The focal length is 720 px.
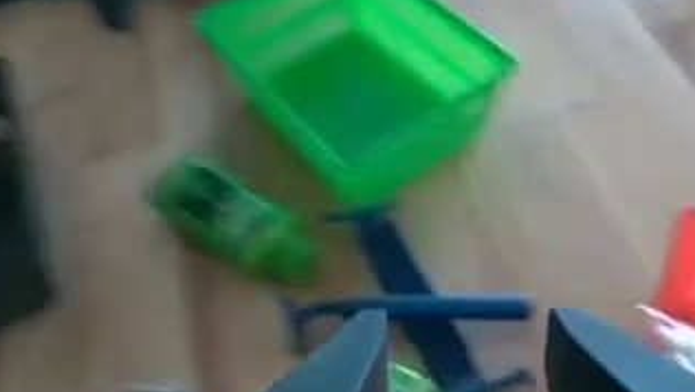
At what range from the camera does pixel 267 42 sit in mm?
435

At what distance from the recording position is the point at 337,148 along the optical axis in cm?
40.3

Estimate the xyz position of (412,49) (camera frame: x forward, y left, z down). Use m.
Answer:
(0.427, -0.040, -0.088)

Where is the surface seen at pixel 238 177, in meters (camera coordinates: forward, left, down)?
(0.404, 0.059, -0.010)

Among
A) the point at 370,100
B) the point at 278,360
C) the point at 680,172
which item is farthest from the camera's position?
the point at 370,100

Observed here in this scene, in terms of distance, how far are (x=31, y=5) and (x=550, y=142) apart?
380mm

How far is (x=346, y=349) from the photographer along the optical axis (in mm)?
87

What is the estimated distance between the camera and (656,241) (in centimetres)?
34.4

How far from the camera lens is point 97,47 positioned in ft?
1.612

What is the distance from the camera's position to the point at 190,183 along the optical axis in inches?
14.73

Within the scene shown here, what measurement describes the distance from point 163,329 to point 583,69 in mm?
283

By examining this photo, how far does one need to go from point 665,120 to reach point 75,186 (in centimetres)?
33.7

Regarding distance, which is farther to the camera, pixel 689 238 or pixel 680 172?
pixel 680 172

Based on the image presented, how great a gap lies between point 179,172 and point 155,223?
0.108ft

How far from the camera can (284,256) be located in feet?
1.136

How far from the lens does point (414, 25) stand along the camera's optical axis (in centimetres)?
41.4

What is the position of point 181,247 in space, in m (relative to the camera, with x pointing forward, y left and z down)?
(0.378, 0.085, 0.027)

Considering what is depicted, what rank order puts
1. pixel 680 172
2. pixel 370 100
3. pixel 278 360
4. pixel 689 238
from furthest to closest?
pixel 370 100 > pixel 680 172 > pixel 278 360 > pixel 689 238

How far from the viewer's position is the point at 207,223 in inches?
14.19

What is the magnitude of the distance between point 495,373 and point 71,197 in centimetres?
25.3

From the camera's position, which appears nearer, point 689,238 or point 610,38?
point 689,238

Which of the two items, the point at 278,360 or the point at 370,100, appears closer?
the point at 278,360

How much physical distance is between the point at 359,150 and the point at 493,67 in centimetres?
8.8
